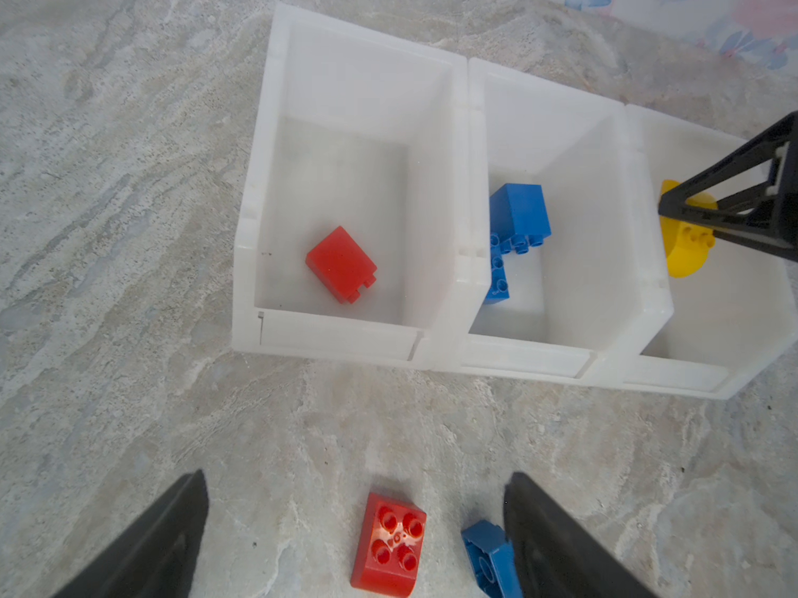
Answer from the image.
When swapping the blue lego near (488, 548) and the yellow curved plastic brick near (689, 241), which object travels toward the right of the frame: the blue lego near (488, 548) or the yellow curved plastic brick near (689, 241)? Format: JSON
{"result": "the blue lego"}
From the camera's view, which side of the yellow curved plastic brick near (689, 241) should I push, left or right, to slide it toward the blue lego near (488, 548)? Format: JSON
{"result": "right"}
